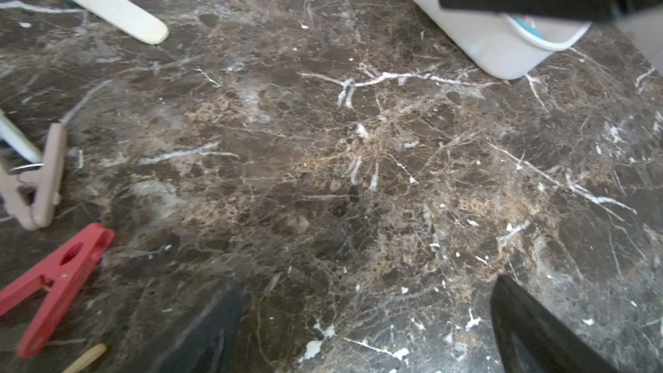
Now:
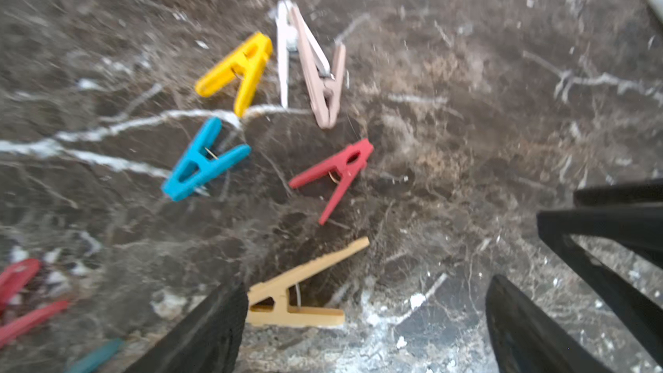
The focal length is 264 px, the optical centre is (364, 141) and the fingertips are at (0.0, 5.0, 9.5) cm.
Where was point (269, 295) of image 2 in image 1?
out of view
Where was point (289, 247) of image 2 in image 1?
out of view
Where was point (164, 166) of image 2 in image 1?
out of view
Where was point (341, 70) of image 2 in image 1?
[52, 154]
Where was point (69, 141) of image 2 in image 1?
out of view
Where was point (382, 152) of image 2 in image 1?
[133, 228]
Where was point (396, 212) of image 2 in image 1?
[156, 291]
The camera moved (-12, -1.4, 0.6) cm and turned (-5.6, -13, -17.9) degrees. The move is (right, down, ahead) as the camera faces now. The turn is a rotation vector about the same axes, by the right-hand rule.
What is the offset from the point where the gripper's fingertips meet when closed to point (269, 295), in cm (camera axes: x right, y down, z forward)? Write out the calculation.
Match in image 1: out of view, so can't triangulate
Estimated depth: about 13.8 cm
Right of the camera: about -5.0 cm
Down from the camera: about 7.5 cm
From the fingertips = (right, down, depth) - fingertips = (-5.0, 7.5, 13.8) - (0.0, 5.0, 9.5) = (-5.0, 2.5, 4.3) cm
Would the fingertips close on that exact spot? no
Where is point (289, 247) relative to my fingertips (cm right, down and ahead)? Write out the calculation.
Match in image 1: out of view, so can't triangulate
Estimated depth: about 15.9 cm
Right of the camera: about -4.5 cm
Down from the camera: about 5.9 cm
From the fingertips = (right, down, depth) - fingertips = (-4.5, 5.9, 15.9) - (0.0, 5.0, 9.5) = (-4.5, 0.9, 6.4) cm
Would the fingertips close on that exact spot? no
